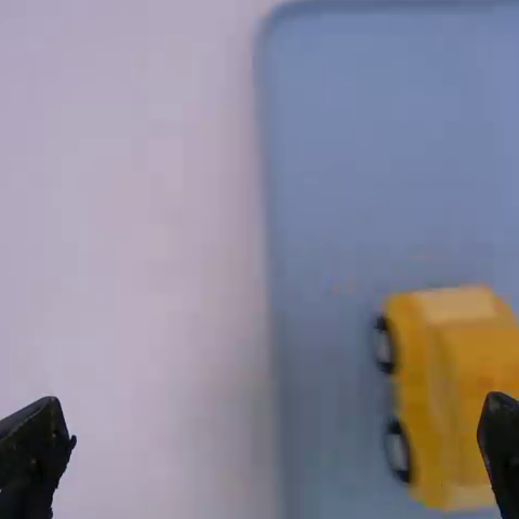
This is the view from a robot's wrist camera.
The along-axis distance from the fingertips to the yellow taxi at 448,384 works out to 0.059 m.
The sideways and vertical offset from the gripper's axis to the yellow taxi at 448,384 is 0.069 m right and 0.042 m down.
